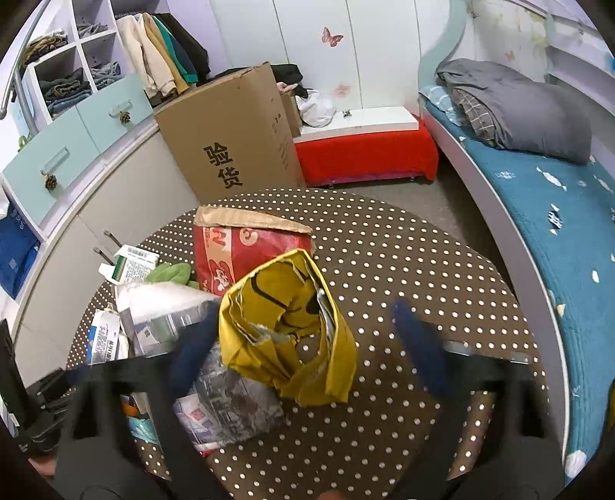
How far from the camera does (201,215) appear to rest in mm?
192

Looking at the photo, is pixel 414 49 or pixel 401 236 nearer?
pixel 401 236

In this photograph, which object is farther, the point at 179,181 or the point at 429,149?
the point at 429,149

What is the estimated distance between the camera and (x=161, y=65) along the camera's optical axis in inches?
27.33

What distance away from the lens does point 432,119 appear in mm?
1087

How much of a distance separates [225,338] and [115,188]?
2.708 ft

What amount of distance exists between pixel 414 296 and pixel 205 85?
1.033 meters

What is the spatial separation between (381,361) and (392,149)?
3.938 ft

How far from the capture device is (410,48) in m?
0.955

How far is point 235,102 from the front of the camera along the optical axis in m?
0.693

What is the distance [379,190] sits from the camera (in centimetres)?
133.3

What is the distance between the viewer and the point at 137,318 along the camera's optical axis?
5.57 inches

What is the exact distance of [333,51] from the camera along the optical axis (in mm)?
1053

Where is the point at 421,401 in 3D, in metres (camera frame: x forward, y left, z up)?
(0.117, -0.075, -0.109)

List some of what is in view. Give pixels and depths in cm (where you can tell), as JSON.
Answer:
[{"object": "tall cardboard box", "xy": [230, 139], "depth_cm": 80.6}, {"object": "grey newspaper packet", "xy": [227, 400], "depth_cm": 12.5}, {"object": "red bench", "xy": [365, 153], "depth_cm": 117.5}, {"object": "crumpled yellow bag", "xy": [291, 330]}, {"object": "table", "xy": [423, 250], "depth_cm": 19.8}, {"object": "red bag", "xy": [246, 250], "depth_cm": 18.4}]

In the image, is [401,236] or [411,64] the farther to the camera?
[411,64]

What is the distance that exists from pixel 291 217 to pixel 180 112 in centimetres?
78.1

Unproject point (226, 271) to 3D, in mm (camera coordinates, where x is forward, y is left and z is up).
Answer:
(191, 69, -29)
